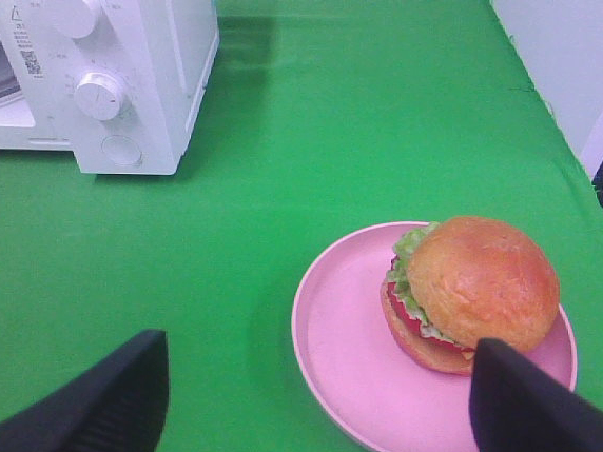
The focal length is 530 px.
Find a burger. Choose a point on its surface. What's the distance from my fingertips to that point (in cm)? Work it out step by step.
Where the fingertips would meet: pixel (327, 369), depth ≈ 12.0 cm
Burger: pixel (467, 279), depth ≈ 33.1 cm
Ahead = object depth − fingertip depth = 33.1 − 12.0 = 21.1 cm
Right of the fingertips ≈ 8.8 cm
Down from the fingertips ≈ -0.2 cm
Straight-line distance = √(ahead² + right² + down²) = √(21.1² + 8.8² + (-0.2)²) = 22.9 cm
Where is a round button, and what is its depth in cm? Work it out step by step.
Location: (120, 148)
Opposite edges: (102, 150), (140, 150)
Apparent size = 140 − 102 = 38 px
Actual size ≈ 3.5 cm
Depth = focal length × actual size / apparent size = 530 × 3.5 / 38 = 48.8 cm
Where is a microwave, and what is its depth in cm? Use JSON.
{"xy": [99, 79], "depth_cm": 43.8}
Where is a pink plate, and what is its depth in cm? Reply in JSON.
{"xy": [404, 410], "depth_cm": 36.0}
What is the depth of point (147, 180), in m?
0.53
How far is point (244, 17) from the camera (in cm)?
79.3
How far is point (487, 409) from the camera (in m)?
0.11
